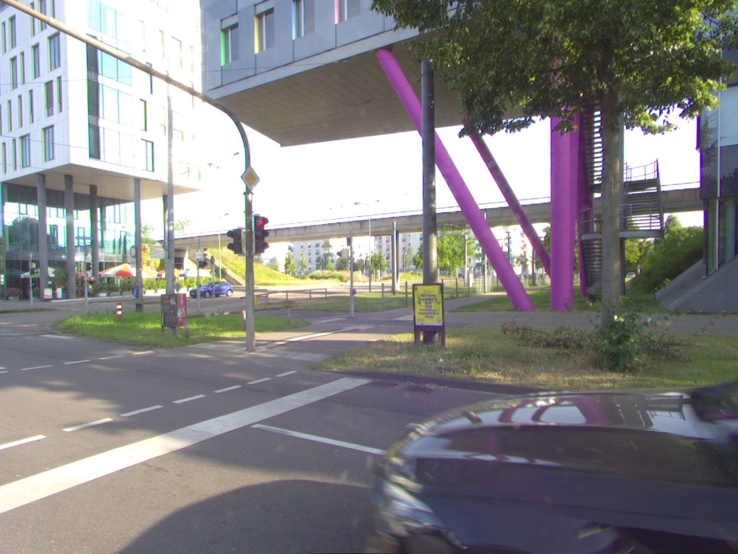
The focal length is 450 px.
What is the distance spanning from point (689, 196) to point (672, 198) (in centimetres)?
101

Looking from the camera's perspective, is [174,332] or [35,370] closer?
[35,370]

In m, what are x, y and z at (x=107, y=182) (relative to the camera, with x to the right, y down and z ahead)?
(-25.13, -8.71, 42.42)

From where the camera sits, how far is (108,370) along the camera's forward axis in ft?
26.0

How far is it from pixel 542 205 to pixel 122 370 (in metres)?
36.7

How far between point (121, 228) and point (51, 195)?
7.76 metres

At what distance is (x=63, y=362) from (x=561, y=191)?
1706cm

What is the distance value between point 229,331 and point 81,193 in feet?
146

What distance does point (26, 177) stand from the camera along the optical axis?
39.8 metres

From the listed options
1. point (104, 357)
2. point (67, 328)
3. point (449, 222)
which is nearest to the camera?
point (104, 357)

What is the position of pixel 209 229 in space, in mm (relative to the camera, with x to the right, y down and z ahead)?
(-24415, -6908, 68199)

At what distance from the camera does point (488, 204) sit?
40817mm

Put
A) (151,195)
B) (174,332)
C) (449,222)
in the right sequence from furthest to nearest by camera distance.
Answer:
(151,195) > (449,222) > (174,332)

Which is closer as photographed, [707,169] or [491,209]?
[707,169]

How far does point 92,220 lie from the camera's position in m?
43.3

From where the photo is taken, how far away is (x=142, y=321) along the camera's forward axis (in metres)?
16.7

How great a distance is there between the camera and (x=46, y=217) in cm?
3853

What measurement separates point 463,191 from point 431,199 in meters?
10.4

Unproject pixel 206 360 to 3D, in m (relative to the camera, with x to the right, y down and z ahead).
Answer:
(-3.33, 1.65, 9.10)

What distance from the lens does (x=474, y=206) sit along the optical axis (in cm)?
1975

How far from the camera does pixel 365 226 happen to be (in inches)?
1841

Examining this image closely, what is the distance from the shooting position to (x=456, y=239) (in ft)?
206

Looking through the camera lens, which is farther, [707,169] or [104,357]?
[707,169]
